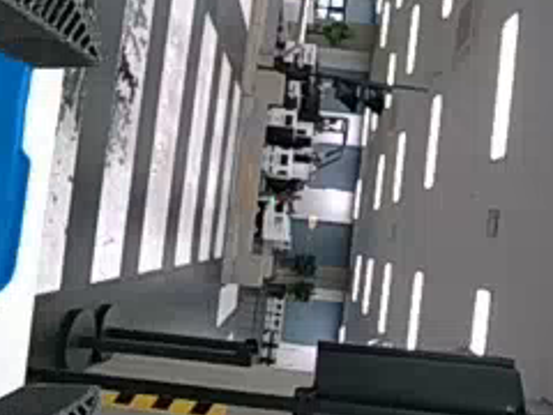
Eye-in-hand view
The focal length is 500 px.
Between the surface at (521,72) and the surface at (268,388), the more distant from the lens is the surface at (521,72).
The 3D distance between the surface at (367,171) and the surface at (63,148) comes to 9.78 meters.
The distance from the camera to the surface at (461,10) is 5.82 meters.
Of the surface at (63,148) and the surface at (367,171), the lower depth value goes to the surface at (63,148).
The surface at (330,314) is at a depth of 11.78 meters.
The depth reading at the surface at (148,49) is 3.07 meters.
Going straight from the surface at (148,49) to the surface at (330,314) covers 9.62 meters.
